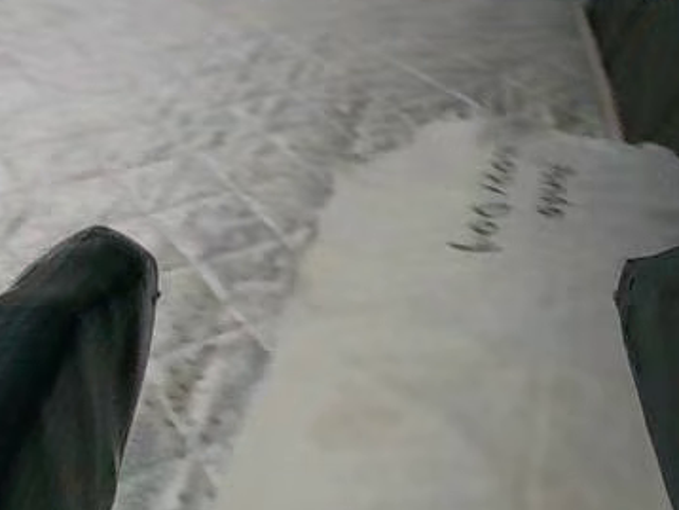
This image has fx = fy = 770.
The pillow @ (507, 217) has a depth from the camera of 0.509 metres.
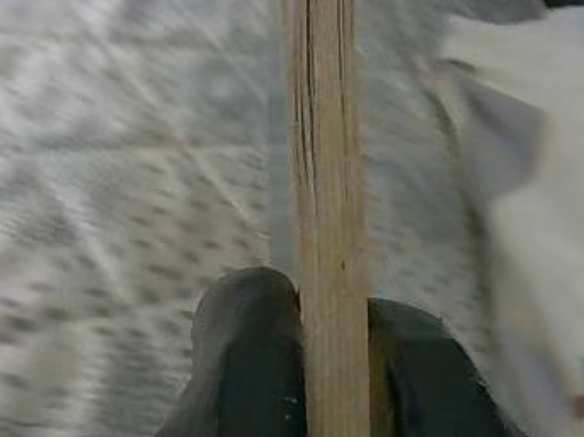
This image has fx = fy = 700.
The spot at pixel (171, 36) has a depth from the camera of 0.492 metres.
